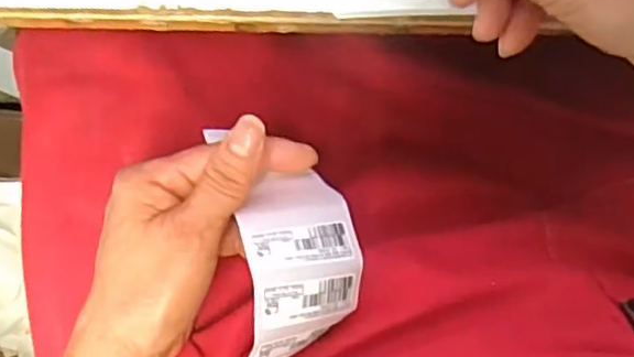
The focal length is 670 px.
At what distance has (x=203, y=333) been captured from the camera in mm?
334

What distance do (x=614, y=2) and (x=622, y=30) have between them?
0.035 ft

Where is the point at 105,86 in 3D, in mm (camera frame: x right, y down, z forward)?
(-116, -50, 377)

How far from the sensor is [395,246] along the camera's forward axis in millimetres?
337

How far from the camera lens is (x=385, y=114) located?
16.92 inches

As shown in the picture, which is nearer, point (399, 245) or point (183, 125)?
point (399, 245)

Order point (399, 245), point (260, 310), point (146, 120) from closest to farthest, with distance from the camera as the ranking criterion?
1. point (260, 310)
2. point (399, 245)
3. point (146, 120)

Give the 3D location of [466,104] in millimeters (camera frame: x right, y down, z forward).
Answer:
(97, -48, 427)

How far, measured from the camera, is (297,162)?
330 mm

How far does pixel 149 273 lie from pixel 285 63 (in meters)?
0.197

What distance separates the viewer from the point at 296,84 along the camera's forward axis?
1.420ft

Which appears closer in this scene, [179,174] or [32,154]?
[179,174]

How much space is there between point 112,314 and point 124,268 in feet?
0.065

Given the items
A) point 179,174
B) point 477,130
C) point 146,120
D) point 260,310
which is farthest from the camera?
point 477,130

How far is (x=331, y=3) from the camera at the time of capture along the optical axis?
30.3 cm

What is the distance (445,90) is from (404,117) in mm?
34

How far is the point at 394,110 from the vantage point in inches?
16.95

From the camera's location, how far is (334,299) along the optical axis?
11.60 inches

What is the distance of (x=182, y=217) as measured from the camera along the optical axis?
11.42 inches

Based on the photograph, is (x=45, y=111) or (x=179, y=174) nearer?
(x=179, y=174)

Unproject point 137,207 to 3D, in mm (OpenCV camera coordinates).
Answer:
(-78, 13, 295)

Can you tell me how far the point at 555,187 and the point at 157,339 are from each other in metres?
0.235

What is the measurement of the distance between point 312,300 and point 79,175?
17.2 centimetres
